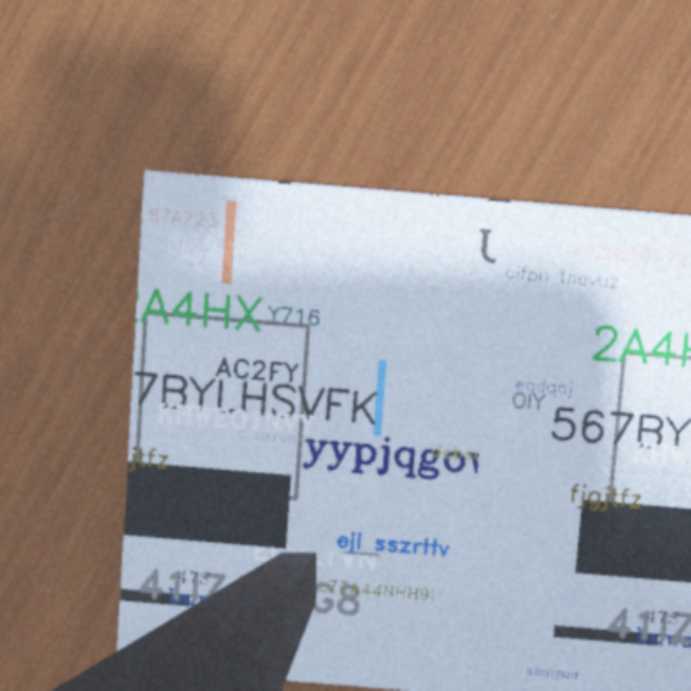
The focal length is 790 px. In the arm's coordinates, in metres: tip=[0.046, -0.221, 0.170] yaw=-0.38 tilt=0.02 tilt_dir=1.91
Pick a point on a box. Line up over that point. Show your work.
Box: pixel (446, 428)
Spot straight below the gripper: (488, 450)
Error right in the picture ≈ -0.012 m
Error up in the picture ≈ 0.007 m
Picture right, in the arm's axes = (cos(yaw), sin(yaw)) = (cos(-0.38), sin(-0.38)) = (0.929, -0.371)
Picture up, in the arm's axes = (-sin(yaw), cos(yaw)) = (0.371, 0.929)
Move = error right · picture right + error up · picture up = -0.012 · (0.929, -0.371) + 0.007 · (0.371, 0.929) = (-0.009, 0.011) m
New position = tip + move = (0.046, -0.221) + (-0.009, 0.011) = (0.037, -0.210) m
Distance to move = √((-0.009)² + 0.011²) = 0.014 m
Already lined up (within 0.02 m)? 0.014 < 0.02, so yes
